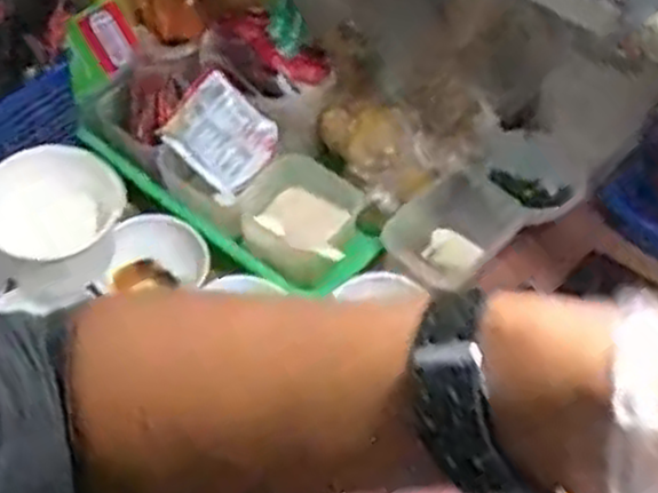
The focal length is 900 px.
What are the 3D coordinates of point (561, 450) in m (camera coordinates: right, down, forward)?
(0.070, 0.062, 0.285)

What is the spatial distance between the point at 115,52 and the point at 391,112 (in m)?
0.283

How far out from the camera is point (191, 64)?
81.9cm

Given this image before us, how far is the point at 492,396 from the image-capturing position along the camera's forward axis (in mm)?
281

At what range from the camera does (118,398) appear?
0.360m

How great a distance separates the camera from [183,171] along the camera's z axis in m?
0.777

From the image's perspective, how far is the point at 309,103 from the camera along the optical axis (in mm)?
789

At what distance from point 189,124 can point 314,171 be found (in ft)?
0.379

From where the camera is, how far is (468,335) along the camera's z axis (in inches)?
11.06

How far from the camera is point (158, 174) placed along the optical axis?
2.554 ft

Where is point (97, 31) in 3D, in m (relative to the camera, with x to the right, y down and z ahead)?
(-0.219, -0.202, 0.824)

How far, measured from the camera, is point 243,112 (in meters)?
0.762

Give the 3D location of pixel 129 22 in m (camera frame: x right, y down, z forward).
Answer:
(-0.191, -0.213, 0.834)

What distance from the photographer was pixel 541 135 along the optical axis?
0.830 m
